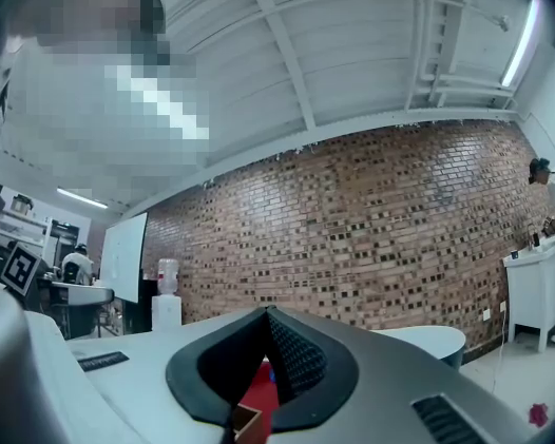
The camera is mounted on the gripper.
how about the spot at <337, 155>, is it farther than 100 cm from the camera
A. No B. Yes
B
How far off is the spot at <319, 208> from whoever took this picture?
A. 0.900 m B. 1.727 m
B
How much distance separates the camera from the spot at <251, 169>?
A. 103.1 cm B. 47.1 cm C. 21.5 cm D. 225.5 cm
D
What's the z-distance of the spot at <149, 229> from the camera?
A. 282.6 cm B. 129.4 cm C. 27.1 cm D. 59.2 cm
A
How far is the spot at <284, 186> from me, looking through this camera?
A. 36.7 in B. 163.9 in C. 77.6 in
C
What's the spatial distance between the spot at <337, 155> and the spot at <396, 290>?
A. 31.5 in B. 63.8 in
B
